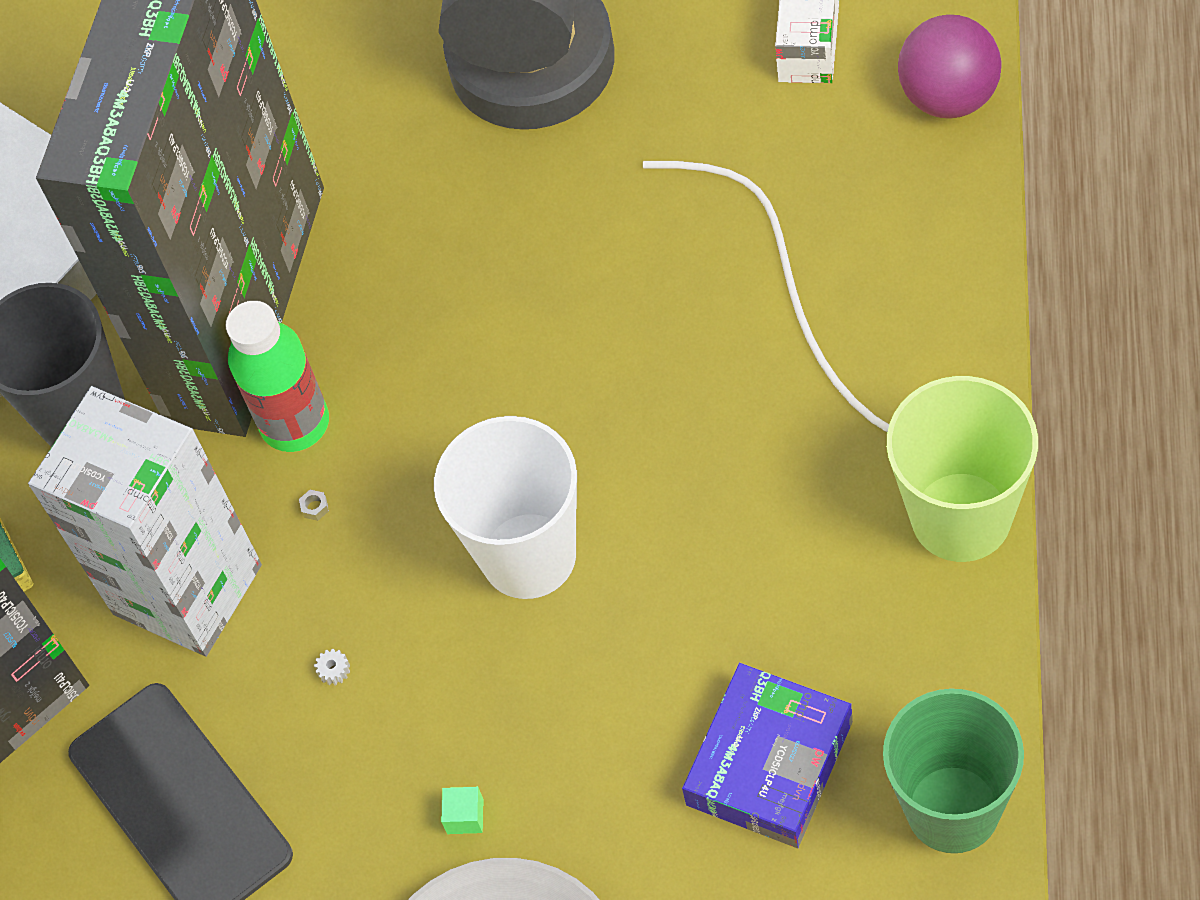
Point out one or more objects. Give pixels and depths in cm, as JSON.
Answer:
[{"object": "cup", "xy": [511, 501], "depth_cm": 169.5}]

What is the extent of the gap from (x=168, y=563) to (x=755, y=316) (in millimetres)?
414

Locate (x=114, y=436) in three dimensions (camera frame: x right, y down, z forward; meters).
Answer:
(-0.274, -0.008, 1.561)

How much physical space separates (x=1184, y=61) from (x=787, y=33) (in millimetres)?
1104

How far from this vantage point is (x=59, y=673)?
5.434ft

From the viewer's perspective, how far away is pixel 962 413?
1.638 meters

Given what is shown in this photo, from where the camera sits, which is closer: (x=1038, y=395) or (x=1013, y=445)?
(x=1013, y=445)

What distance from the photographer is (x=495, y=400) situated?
1.754 meters

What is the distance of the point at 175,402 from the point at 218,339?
7.4 centimetres

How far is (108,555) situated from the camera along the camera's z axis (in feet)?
5.254

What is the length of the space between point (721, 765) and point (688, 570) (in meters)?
0.143

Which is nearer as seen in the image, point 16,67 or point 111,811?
point 111,811

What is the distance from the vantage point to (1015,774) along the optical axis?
1508mm

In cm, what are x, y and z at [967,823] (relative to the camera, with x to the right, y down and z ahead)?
(20.1, 20.4, 151.1)

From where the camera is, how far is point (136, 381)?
5.873 feet

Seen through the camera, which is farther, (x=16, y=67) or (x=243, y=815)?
(x=16, y=67)

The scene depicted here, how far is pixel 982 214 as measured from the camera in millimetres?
1778

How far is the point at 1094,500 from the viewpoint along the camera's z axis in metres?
2.586
